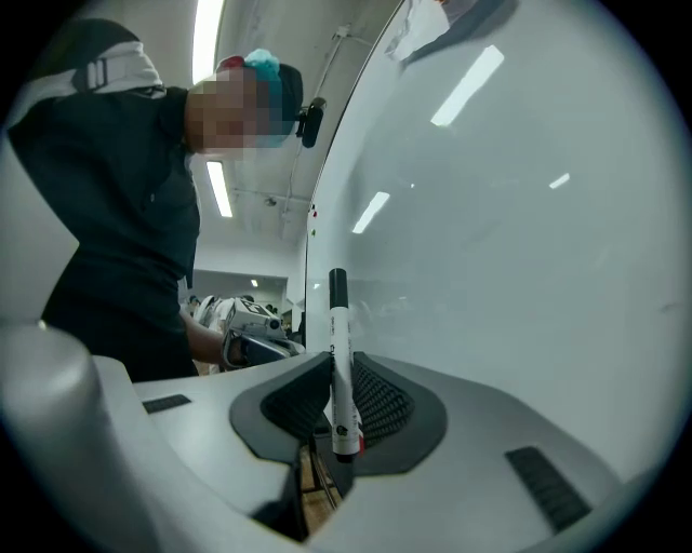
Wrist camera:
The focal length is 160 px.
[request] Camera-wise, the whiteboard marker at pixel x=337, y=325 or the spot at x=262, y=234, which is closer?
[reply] Going with the whiteboard marker at pixel x=337, y=325.
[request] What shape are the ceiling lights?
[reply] Long, thin rectangles
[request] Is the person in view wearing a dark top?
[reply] Yes, a dark top.
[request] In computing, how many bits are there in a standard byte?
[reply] Eight bits
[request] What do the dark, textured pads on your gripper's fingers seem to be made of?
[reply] They seem to be made of black rubber or a similar soft plastic.
